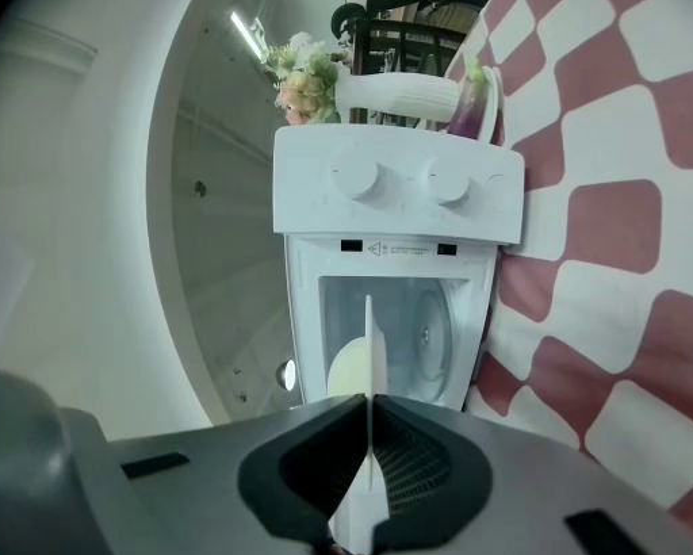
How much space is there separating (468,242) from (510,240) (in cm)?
4.4

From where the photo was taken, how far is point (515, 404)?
15.7 cm

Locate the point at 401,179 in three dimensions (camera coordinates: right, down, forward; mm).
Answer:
(45, -85, 163)

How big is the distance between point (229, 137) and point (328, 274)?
12.552ft

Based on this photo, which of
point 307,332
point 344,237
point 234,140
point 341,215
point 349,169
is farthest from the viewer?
point 234,140

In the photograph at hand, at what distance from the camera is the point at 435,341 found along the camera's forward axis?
0.317 meters

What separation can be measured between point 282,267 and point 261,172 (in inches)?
78.38

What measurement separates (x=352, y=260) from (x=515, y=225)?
0.172m

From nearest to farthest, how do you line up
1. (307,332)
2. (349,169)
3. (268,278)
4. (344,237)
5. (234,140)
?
(349,169)
(344,237)
(307,332)
(234,140)
(268,278)

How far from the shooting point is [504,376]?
18.6cm

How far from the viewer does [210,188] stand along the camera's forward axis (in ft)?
8.424

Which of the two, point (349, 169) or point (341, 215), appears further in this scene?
point (341, 215)

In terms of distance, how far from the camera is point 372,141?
0.520ft

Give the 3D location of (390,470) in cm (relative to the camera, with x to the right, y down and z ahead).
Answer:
(1.9, 9.8, 7.6)

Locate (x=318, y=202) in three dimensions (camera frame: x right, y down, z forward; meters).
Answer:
(-0.024, -0.064, 0.173)

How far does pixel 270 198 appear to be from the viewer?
4.035 m

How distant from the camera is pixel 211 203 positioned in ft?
8.590

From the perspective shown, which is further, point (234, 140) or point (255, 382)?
point (255, 382)

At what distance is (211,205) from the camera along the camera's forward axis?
8.615 feet

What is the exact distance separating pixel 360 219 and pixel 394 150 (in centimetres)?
6.7

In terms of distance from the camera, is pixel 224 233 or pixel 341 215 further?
pixel 224 233

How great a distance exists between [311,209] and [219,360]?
3372 millimetres

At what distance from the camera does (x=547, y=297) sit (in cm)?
14.0
